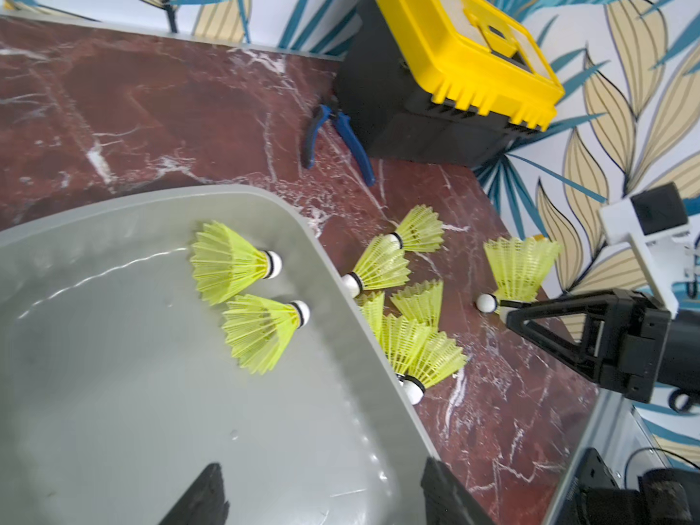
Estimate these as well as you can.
| distance camera to the neon yellow shuttlecock at x=417, y=302 | 38.5 centimeters. |
| forward reach from the fingertips to the tray at x=87, y=389 | 11.4 centimeters. |
| lateral correction for the tray at x=87, y=389 | Left by 16.7 centimeters. |
